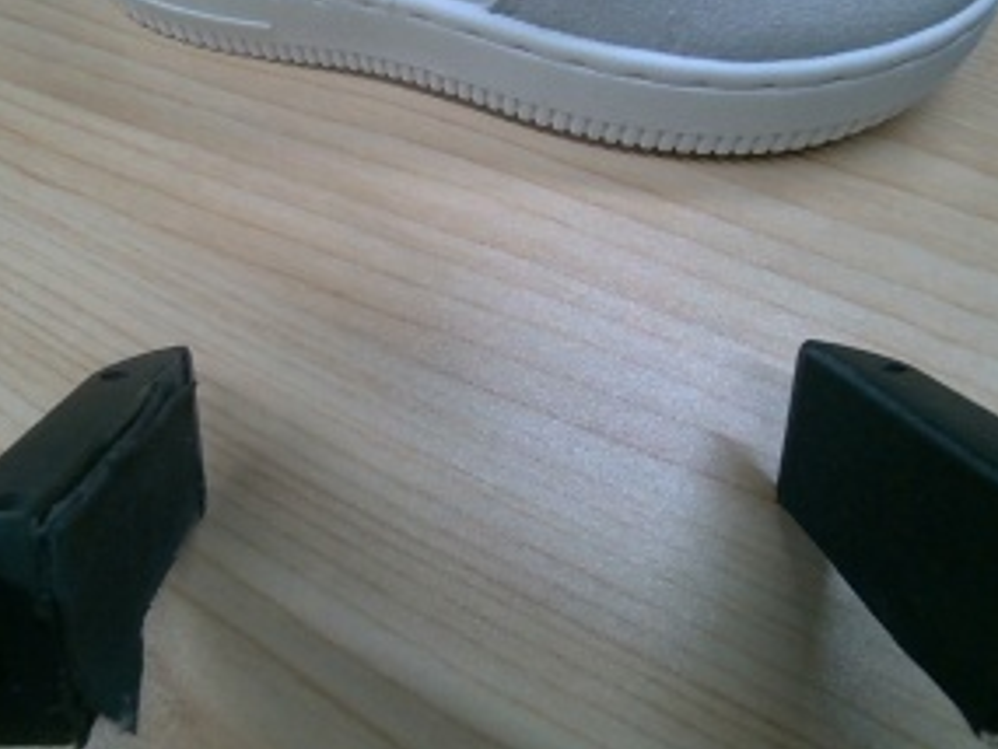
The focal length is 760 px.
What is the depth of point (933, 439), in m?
0.068
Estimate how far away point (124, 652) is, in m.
0.069
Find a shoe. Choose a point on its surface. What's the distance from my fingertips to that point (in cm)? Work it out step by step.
Where the fingertips would meet: pixel (489, 390), depth ≈ 11.2 cm
Shoe: pixel (695, 33), depth ≈ 11.5 cm
Ahead = object depth - fingertip depth = 11.5 - 11.2 = 0.3 cm
Right of the fingertips ≈ 3.1 cm
Down from the fingertips ≈ -5.4 cm
Distance = √(ahead² + right² + down²) = √(0.3² + 3.1² + (-5.4)²) = 6.2 cm
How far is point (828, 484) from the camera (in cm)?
8.3
